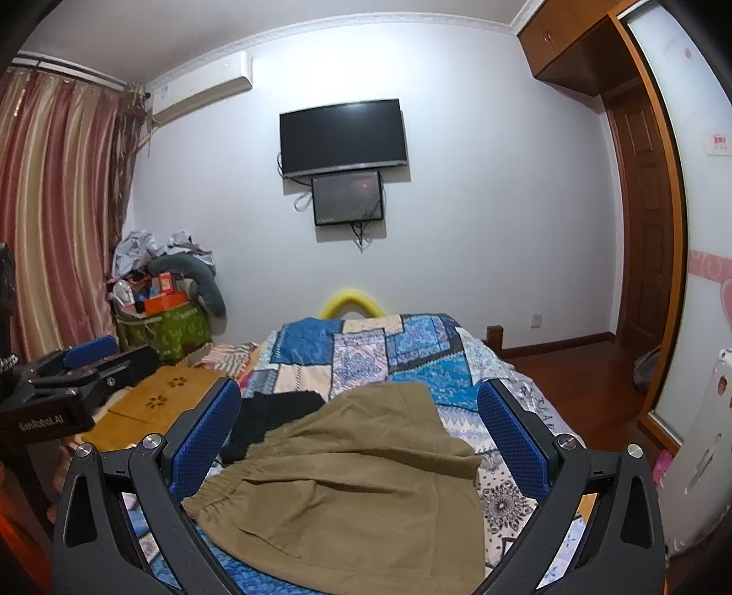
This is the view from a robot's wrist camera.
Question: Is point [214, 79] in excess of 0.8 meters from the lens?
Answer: yep

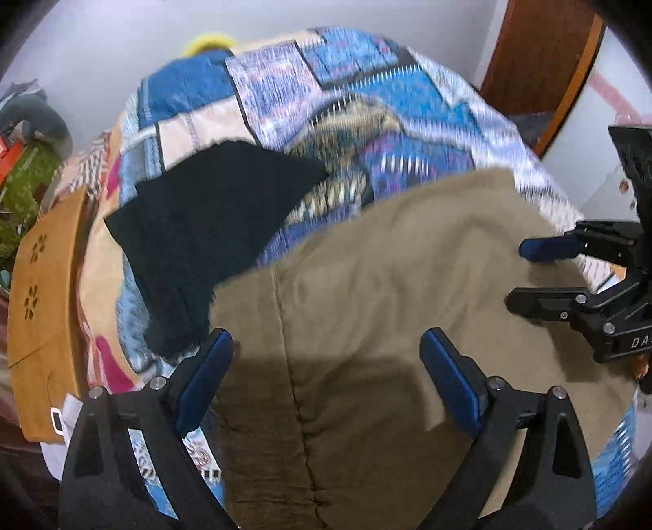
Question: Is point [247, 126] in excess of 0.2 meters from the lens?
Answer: yep

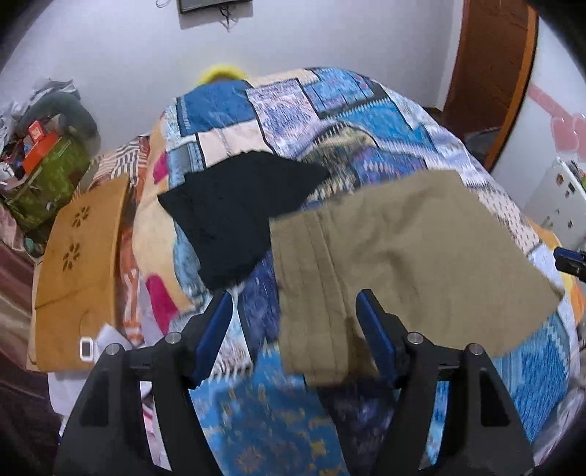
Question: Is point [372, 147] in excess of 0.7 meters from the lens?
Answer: nope

